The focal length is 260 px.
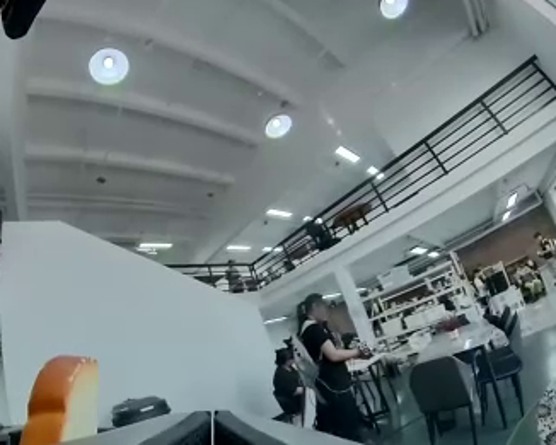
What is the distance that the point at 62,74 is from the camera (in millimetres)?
3386

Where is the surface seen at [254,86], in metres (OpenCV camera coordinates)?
(-0.389, -2.960, 5.529)

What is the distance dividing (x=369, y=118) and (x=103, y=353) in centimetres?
681.0

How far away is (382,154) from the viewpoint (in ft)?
25.361

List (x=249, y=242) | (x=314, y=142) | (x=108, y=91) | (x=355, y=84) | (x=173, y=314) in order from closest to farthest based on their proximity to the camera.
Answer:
1. (x=173, y=314)
2. (x=108, y=91)
3. (x=355, y=84)
4. (x=314, y=142)
5. (x=249, y=242)

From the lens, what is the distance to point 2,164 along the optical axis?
8.687 ft

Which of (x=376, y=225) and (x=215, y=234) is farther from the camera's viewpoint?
(x=215, y=234)

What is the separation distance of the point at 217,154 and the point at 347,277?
428.3cm

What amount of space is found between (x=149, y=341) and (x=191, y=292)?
1100mm

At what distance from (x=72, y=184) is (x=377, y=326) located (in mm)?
7605

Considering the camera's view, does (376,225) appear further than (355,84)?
No

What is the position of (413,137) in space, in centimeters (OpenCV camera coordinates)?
(263.8, -169.7, 504.1)

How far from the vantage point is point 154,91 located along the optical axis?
4.651 m

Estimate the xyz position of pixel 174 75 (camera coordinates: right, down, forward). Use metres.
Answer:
(-1.816, -2.931, 4.605)

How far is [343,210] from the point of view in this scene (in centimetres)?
572.7

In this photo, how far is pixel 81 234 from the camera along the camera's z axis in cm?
292.1

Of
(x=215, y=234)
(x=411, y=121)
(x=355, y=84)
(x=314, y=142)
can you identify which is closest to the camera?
(x=411, y=121)

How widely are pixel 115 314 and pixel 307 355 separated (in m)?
2.396

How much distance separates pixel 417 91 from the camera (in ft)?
16.361

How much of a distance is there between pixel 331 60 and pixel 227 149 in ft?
10.348

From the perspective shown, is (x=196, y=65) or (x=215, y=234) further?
(x=215, y=234)

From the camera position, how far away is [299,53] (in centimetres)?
512.4

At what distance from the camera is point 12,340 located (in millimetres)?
1604
